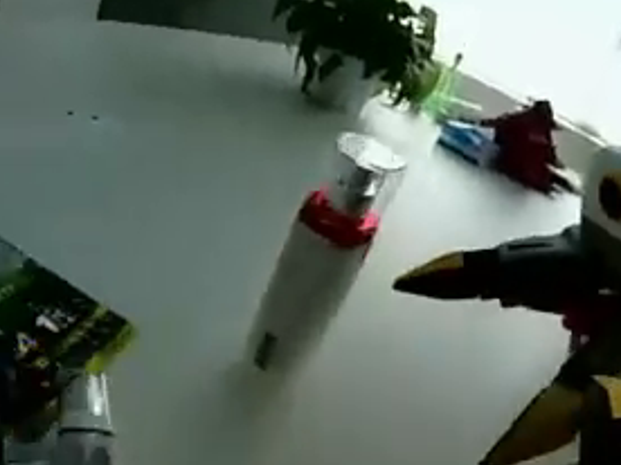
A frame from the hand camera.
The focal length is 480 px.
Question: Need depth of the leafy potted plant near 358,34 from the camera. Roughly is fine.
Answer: Roughly 36 inches

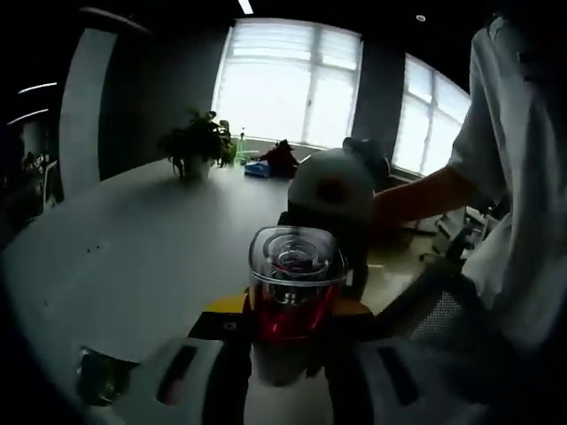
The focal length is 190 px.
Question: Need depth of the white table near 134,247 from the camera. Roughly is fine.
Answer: Roughly 13 inches

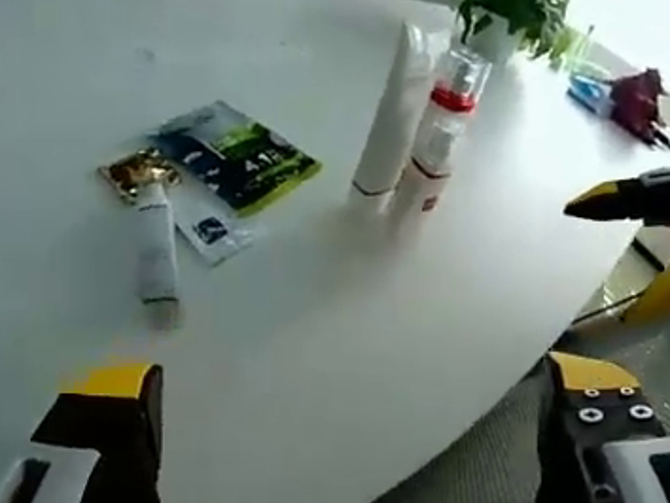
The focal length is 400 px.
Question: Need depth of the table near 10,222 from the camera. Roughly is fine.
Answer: Roughly 10 inches

